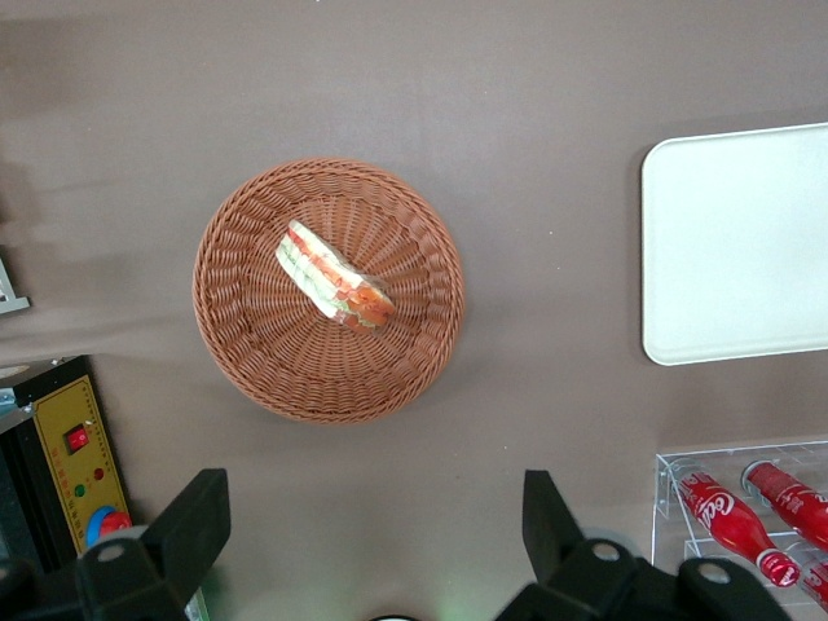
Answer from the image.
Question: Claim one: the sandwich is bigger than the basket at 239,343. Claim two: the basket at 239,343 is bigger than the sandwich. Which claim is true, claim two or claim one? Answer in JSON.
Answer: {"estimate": "claim two"}

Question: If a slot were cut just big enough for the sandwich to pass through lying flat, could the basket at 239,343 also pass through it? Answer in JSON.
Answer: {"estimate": "no"}

